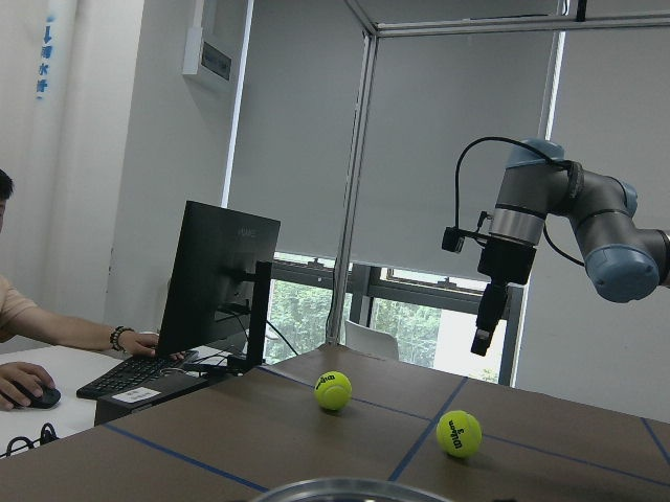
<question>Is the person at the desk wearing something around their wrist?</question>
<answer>Yes, there is a dark beaded bracelet on their wrist.</answer>
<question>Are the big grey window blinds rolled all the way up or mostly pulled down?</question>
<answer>The blinds are mostly pulled down, leaving a gap at the bottom.</answer>
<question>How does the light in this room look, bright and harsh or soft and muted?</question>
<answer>Soft and muted</answer>
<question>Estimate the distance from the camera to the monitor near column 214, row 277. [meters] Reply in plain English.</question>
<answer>In this image, the depth of the monitor near column 214, row 277 is roughly 1.10 m.</answer>
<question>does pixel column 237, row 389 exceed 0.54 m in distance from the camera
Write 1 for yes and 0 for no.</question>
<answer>1</answer>
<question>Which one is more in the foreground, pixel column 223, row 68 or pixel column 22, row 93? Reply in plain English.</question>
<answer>Of pixel column 223, row 68 and pixel column 22, row 93, nearest the camera position is pixel column 22, row 93.</answer>
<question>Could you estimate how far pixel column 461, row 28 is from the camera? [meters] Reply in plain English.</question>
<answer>Along the camera's viewing axis, pixel column 461, row 28 is 1.30 m out.</answer>
